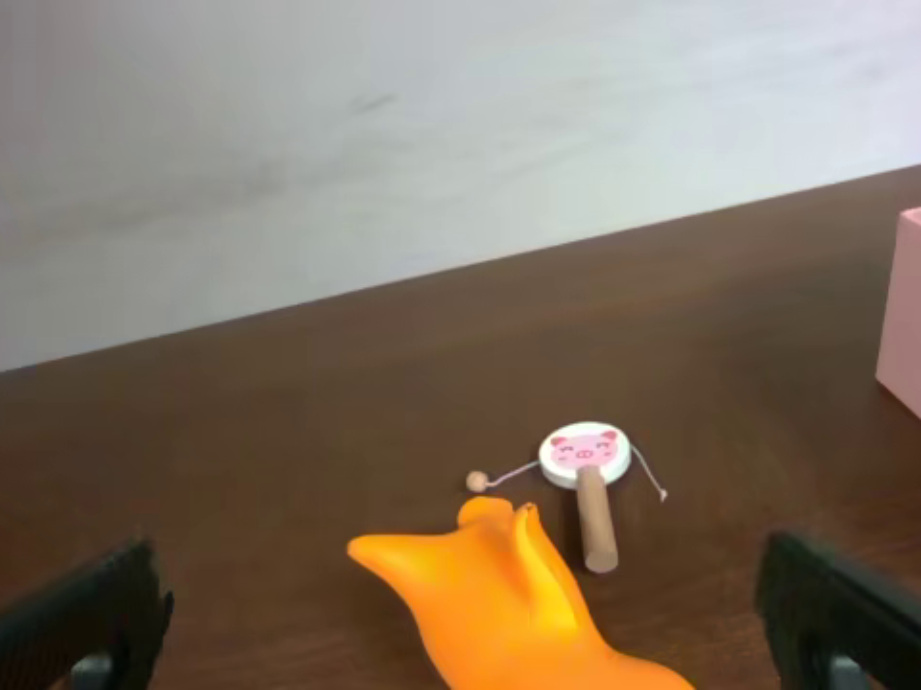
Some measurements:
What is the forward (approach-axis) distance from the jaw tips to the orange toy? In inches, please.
3.7 inches
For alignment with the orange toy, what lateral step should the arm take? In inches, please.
Right: 0.2 inches
